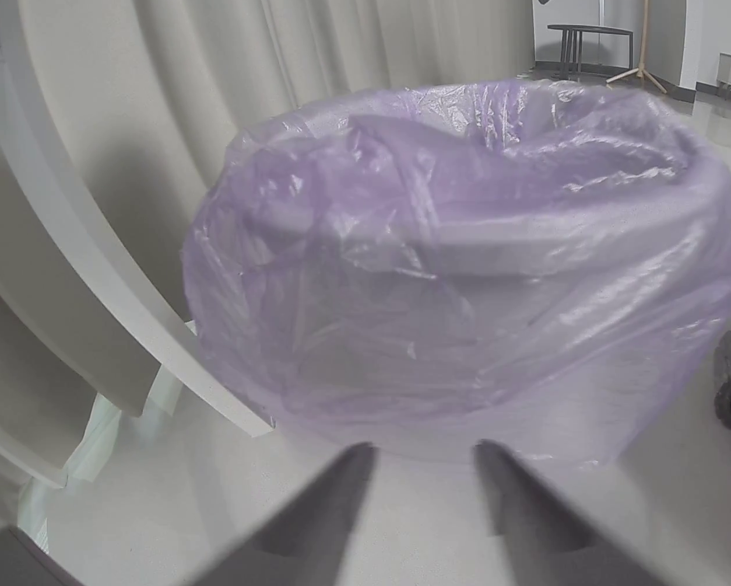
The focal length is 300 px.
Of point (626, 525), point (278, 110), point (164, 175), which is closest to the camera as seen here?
point (626, 525)

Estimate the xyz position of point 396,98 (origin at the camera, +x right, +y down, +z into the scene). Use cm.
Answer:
(2.1, -15.6, 21.8)

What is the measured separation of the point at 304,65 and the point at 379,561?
0.617 meters

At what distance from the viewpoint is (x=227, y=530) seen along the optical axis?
0.749 ft

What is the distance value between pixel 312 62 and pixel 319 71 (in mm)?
19

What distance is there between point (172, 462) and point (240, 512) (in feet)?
0.388

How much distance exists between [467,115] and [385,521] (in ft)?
1.111

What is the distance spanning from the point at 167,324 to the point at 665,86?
250.9 cm

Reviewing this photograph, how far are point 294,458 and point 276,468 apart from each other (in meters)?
0.021

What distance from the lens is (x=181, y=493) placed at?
10.40 inches

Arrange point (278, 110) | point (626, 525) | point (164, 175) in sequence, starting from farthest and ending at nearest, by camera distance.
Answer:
point (278, 110) → point (164, 175) → point (626, 525)

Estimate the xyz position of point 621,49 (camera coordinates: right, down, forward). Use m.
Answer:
(1.858, -1.894, 1.378)

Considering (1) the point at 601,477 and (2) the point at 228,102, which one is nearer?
(1) the point at 601,477

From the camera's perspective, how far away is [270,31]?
13.67 inches

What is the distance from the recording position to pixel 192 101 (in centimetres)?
34.4

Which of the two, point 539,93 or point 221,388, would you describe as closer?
point 539,93

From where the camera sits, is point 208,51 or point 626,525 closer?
point 626,525

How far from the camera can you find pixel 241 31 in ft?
1.005

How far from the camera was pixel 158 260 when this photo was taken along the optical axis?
36.7 cm

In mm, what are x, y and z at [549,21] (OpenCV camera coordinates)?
(1366, -2187, 1602)

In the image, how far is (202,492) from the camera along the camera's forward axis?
26.1cm

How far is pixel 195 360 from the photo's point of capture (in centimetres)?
21.4

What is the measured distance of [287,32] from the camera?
0.371 m
